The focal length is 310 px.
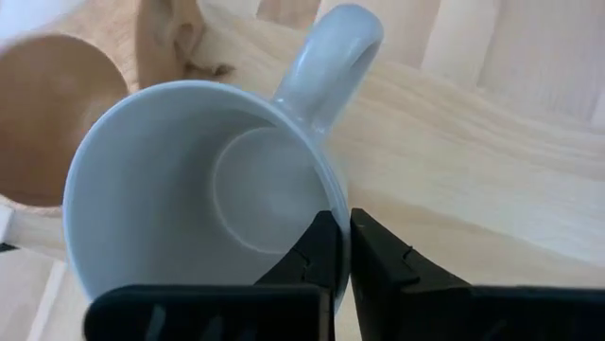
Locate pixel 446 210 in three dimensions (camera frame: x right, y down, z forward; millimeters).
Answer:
(94, 25, 203)

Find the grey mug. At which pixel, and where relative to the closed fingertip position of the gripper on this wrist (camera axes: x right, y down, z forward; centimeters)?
[204,205], offset (-5.9, -0.4, 3.9)

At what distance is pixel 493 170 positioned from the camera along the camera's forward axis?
20.4cm

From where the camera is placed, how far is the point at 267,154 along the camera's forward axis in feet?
0.465

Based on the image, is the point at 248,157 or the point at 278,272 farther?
the point at 248,157

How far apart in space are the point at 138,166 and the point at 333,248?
85 mm

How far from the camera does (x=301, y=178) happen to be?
5.52 inches

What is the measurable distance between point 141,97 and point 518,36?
289 mm

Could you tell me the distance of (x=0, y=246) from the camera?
0.199m

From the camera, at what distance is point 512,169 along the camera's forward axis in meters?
0.204

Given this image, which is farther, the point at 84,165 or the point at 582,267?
the point at 582,267

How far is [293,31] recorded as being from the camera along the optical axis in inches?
8.21

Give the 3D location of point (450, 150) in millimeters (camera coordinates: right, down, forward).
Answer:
(98, -16, 205)

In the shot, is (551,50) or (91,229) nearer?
(91,229)

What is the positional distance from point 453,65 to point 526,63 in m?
0.060

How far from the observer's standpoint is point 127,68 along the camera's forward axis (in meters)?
0.139

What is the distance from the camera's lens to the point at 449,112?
20.6 cm

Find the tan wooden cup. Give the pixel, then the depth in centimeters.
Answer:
(57, 113), 17.2 centimeters

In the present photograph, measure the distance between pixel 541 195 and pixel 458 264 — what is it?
73 millimetres
